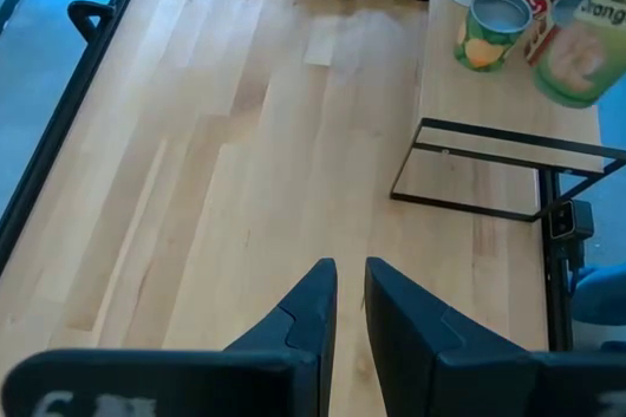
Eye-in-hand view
Operator: Operator question: is the small can seen at (553, 19) to the gripper's left in this view?
Robot: no
Operator: How far is the small can seen at (553, 19) in front of your fingers, counting only the direction they point (cm)?
Robot: approx. 34.8 centimeters
Operator: In this wrist-cam shot, should you move up or down to point straight at the small can seen at (553, 19)?
Robot: up
